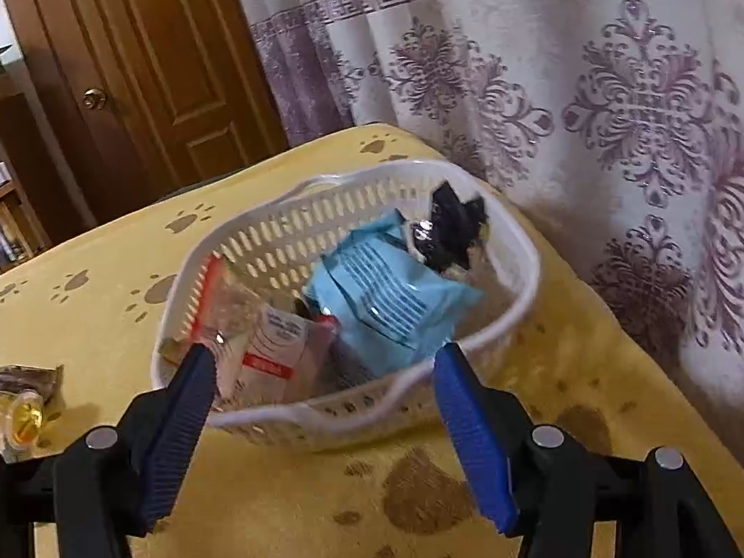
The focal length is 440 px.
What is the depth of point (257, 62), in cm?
130.6
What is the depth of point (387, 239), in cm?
19.4
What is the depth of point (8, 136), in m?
1.081
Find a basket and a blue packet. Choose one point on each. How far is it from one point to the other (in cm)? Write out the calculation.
Basket: pixel (276, 242), depth ≈ 27.9 cm
Blue packet: pixel (394, 310), depth ≈ 16.2 cm
Difference in the image plane ≈ 6.2 cm
Depth difference = 27.9 - 16.2 = 11.7 cm
Distance = sqrt(difference in the image plane^2 + depth difference^2) = sqrt(6.2^2 + 11.7^2) = 13.2 cm
